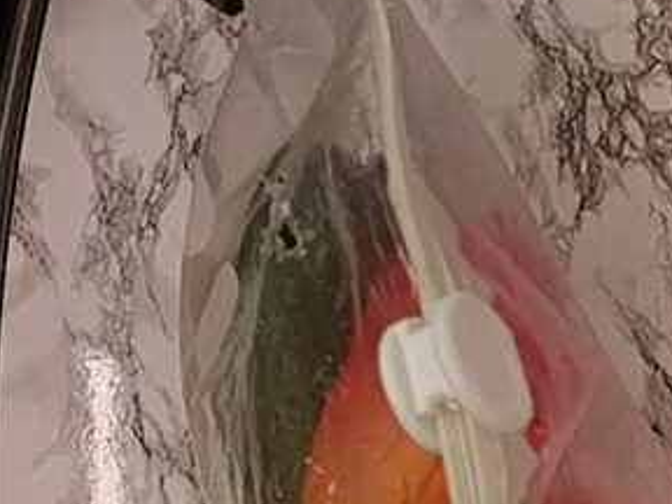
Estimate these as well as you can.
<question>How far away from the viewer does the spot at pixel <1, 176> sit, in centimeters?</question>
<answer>43.0</answer>
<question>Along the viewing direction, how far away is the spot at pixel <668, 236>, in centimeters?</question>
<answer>37.5</answer>
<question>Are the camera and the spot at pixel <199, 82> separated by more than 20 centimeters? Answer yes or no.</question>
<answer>Yes.</answer>
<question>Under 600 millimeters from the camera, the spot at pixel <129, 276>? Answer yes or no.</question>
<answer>Yes.</answer>
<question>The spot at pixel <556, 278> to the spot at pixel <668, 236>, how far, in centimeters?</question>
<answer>6.5</answer>
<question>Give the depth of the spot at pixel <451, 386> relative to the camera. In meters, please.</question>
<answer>0.077</answer>
